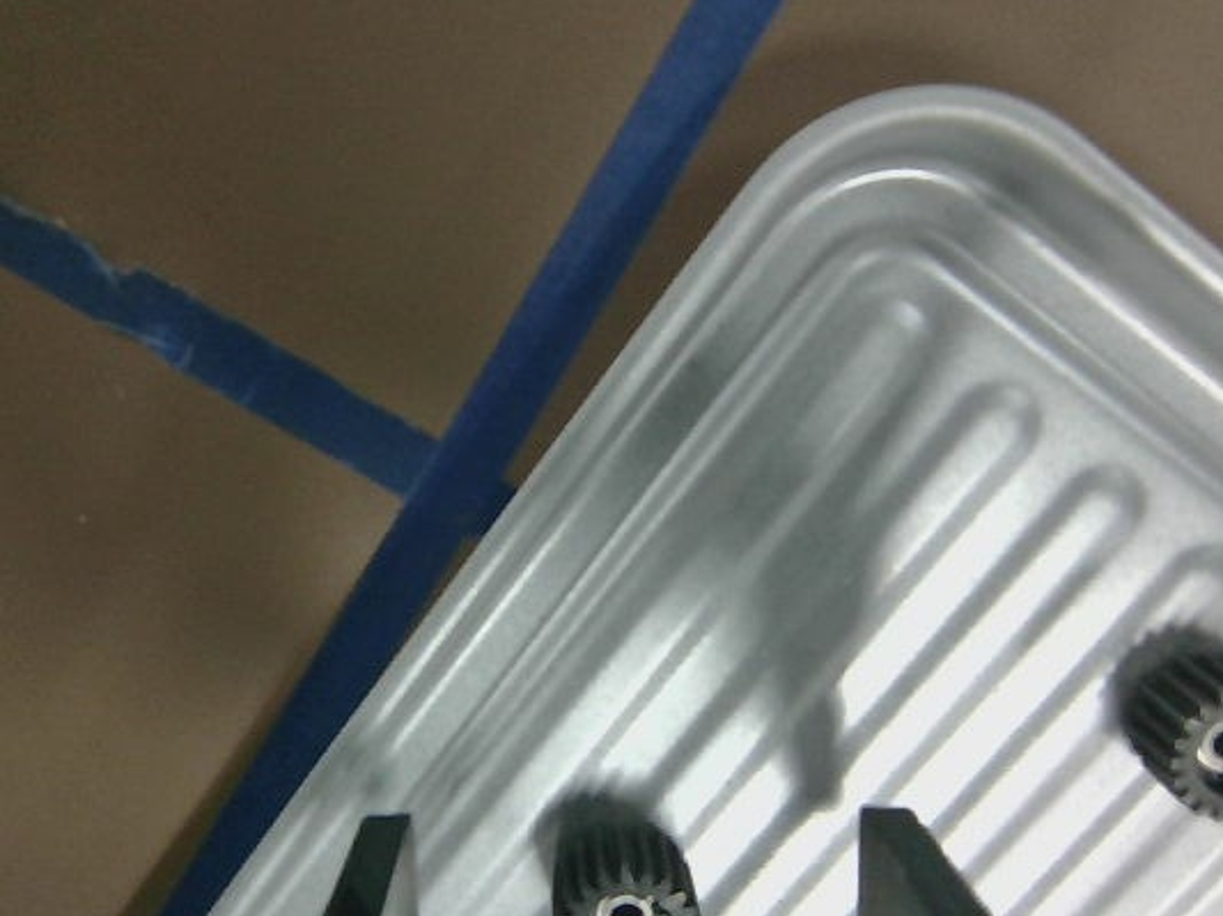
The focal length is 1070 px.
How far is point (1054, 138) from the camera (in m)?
0.127
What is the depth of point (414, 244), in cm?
14.3
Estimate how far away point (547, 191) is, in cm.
14.1
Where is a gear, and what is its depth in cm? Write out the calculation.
Position in the image: (625, 903)
Edges: (554, 905), (696, 905)
Span in pixels = 696 - 554 = 142 px
Physical span ≈ 2.1 cm
Depth = focal length × physical span / span in pixels = 1070 × 2.1 / 142 = 15.8 cm
